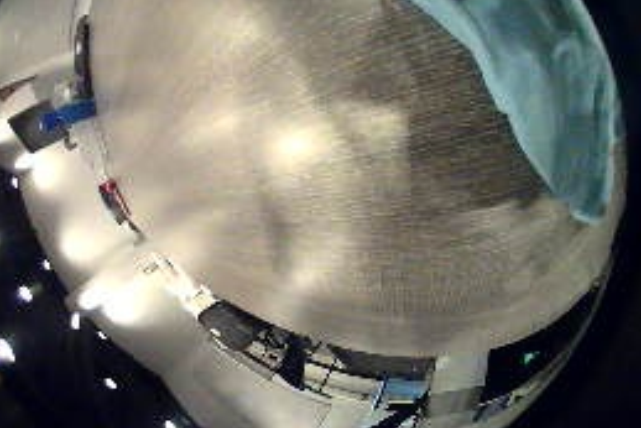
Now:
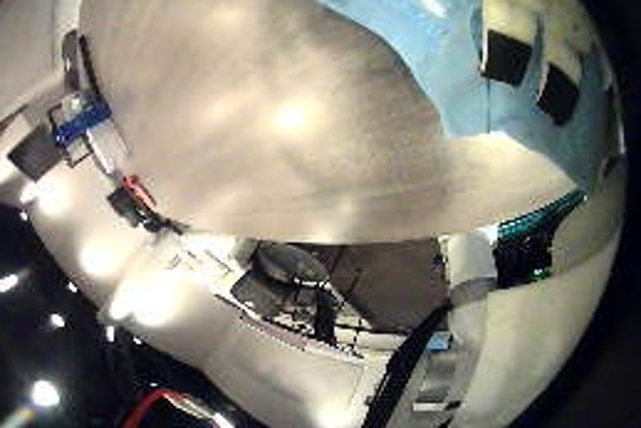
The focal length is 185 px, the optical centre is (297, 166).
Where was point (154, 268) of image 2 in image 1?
[131, 268]
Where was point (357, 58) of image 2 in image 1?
[374, 100]
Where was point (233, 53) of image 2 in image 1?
[174, 68]
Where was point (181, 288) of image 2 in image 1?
[155, 294]
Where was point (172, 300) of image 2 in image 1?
[143, 304]
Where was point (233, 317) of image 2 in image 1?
[201, 338]
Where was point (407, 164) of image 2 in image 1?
[421, 300]
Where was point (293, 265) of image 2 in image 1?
hidden
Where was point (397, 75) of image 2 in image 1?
[458, 156]
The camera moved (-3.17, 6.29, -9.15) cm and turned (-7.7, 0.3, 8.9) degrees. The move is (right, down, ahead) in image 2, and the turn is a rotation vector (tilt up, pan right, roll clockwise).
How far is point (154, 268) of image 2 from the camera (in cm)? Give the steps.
Match in image 1: (131, 268)
Lens distortion: too large to triangulate
Estimated depth ≈ 313.9 cm
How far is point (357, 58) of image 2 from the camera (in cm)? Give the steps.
Match in image 1: (374, 100)
Lens distortion: too large to triangulate
Estimated depth ≈ 15.4 cm
